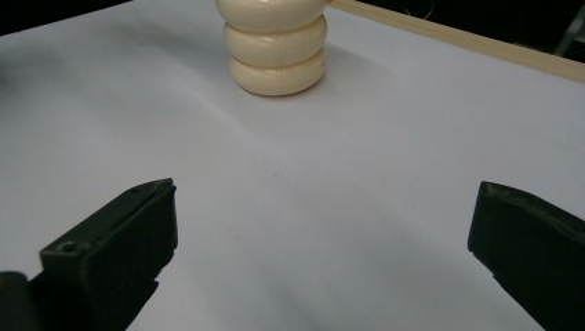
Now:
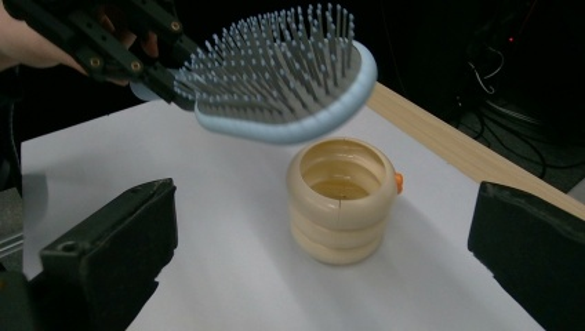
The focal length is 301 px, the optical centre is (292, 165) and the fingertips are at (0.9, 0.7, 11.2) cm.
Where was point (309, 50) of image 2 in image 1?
out of view
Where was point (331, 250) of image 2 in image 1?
[273, 71]
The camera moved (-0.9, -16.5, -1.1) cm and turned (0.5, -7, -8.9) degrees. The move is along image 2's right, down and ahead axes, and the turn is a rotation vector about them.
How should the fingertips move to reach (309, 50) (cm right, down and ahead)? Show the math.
Match in image 1: out of view, so can't triangulate
Depth ≈ 14.5 cm
Right of the camera = (x - centre x) · depth / focal length = (309 - 292) · 14.5 / 301 = 0.8 cm
Down from the camera = (y - centre y) · depth / focal length = (50 - 165) · 14.5 / 301 = -5.5 cm
Offset = (right, down, depth) - fingertips = (0.8, -5.5, 14.5) - (0.9, 0.7, 11.2) = (-0.1, -6.2, 3.3) cm
Would the fingertips close on that exact spot? no
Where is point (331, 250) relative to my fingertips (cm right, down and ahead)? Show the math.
Match in image 1: (273, 71)
Lens distortion: small
Corrected for the turn = (273, 71) rotated by (-0.5, 7, 8.9) degrees = (324, 75)
Shift in y = 75 - 250 = -175 px
Pixels from centre = 75 - 165 = -90 px
Depth = (focal length · move down - pixels from centre · move ahead) / shift = (301 · (-16.5) - (-90) · (-1.1)) / (-175) = (-4966.5 - 99) / (-175) = -5065.5 / (-175) = 28.9 cm
Right of the camera = (x - centre x) · depth / focal length = (331 - 292) · 28.9 / 301 = 3.7 cm
Down from the camera = (y - centre y) · depth / focal length = (250 - 165) · 28.9 / 301 = 8.2 cm
Offset = (right, down, depth) - fingertips = (3.7, 8.2, 28.9) - (0.9, 0.7, 11.2) = (2.8, 7.5, 17.7) cm
Would the fingertips close on that exact spot? no
